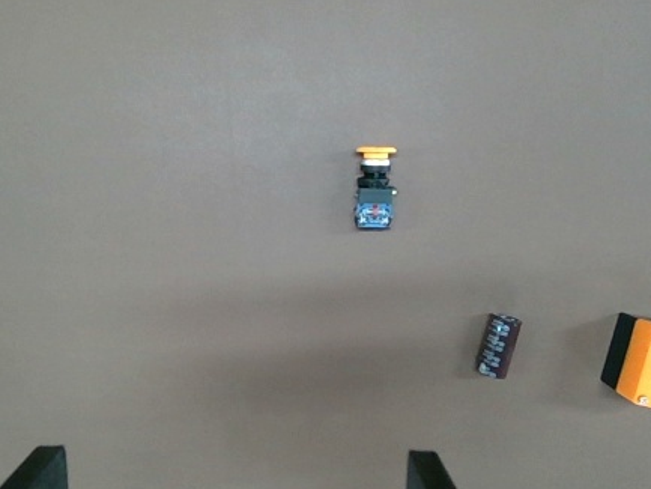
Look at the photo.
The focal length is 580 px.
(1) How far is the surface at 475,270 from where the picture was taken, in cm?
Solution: 61.0 centimeters.
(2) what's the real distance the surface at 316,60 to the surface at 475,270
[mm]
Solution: 266 millimeters.
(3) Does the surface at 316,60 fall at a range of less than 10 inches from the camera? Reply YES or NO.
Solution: NO.
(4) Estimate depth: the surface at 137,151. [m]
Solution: 0.583 meters.
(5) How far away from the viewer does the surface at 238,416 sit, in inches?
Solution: 24.4 inches.
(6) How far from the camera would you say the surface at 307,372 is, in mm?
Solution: 617 millimeters.
